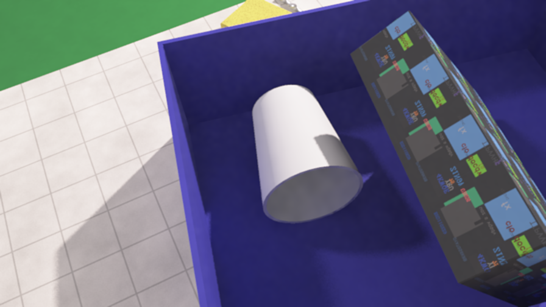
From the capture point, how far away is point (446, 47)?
548 millimetres

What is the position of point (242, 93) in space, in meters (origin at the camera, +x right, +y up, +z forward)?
(-0.032, 0.062, 0.528)

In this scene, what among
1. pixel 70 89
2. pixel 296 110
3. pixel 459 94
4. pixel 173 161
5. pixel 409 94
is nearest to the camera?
pixel 459 94

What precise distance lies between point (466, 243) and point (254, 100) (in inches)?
11.43

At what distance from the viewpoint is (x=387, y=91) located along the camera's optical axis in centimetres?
38.4

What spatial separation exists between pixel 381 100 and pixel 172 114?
16.3 cm

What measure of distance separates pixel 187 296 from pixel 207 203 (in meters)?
0.091

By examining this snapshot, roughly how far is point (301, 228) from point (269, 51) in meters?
0.170

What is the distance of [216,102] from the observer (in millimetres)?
530

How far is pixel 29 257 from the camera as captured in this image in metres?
0.475

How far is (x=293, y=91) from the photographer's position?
46.7cm

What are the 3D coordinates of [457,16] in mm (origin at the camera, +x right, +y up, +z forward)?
(185, 138, 513)

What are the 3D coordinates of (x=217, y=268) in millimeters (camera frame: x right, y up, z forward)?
(-49, -102, 454)

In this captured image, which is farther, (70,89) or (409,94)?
(70,89)

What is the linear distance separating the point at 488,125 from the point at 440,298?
0.488ft

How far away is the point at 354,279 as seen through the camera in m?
0.440

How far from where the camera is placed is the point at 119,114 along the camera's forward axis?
0.567 metres

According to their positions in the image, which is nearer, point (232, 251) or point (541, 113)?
point (232, 251)

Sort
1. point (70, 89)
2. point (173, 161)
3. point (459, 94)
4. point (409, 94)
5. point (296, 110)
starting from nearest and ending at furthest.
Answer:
point (459, 94), point (409, 94), point (296, 110), point (173, 161), point (70, 89)

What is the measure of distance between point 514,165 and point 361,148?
0.168 meters

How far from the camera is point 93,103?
0.578 m

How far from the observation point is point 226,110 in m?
0.544
